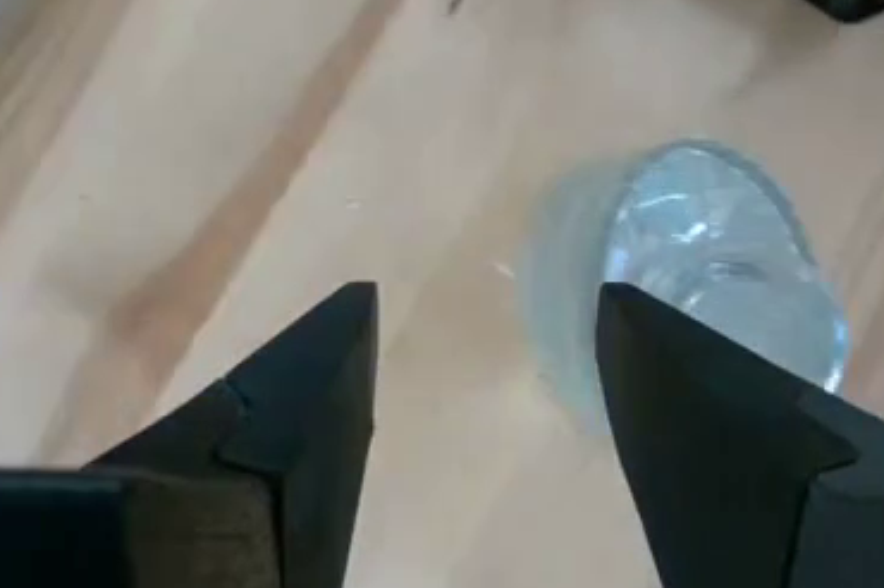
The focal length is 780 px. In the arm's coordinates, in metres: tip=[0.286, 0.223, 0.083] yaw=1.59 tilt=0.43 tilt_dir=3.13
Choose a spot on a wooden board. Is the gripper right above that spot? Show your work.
Wooden board: at (340, 10)
Where the gripper would land: (463, 285)
Offset right in the image ≈ -0.033 m
Offset up in the image ≈ 0.072 m
Image right, in the arm's axes = (cos(yaw), sin(yaw)) = (cos(1.59), sin(1.59)) = (-0.019, 1.000)
Image up, in the arm's axes = (-sin(yaw), cos(yaw)) = (-1.000, -0.019)
Move = offset right × image right + offset up × image up = -0.033 × (-0.019, 1.000) + 0.072 × (-1.000, -0.019) = (-0.071, -0.034) m
Target = tip + move = (0.286, 0.223) + (-0.071, -0.034) = (0.215, 0.189) m
Distance to move = √((-0.071)² + (-0.034)²) = 0.079 m
Lined up (within 0.02 m)? 0.079 ≥ 0.02, so no
